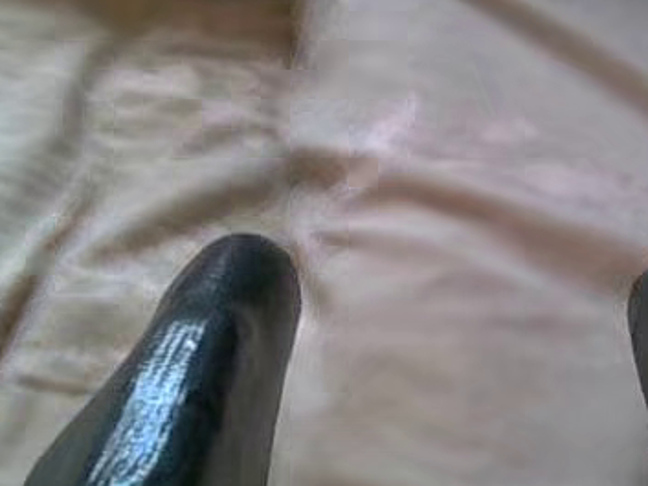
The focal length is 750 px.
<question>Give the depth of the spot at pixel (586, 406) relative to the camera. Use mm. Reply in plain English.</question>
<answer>The distance from the camera to the spot at pixel (586, 406) is 223 mm.</answer>
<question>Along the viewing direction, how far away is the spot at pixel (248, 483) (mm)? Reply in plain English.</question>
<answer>Measured from the camera, the spot at pixel (248, 483) is 79 mm away.</answer>
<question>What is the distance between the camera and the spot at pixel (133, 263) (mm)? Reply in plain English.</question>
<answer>Measured from the camera, the spot at pixel (133, 263) is 386 mm away.</answer>
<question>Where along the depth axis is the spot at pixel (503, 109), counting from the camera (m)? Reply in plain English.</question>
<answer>The spot at pixel (503, 109) sits 0.349 m from the camera.</answer>
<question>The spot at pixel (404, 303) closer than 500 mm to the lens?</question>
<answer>Yes.</answer>
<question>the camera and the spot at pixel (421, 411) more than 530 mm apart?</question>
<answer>No.</answer>
